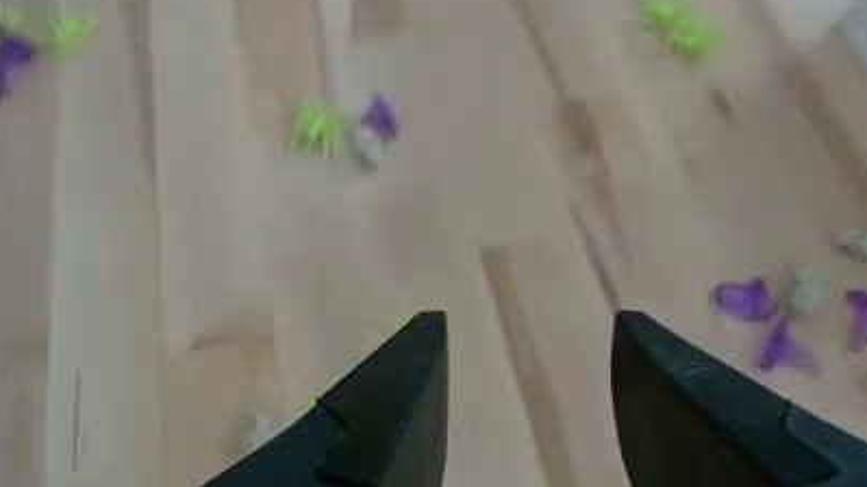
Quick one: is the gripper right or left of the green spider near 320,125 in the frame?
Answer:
right
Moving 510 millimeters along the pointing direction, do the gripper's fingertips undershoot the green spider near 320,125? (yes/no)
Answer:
no
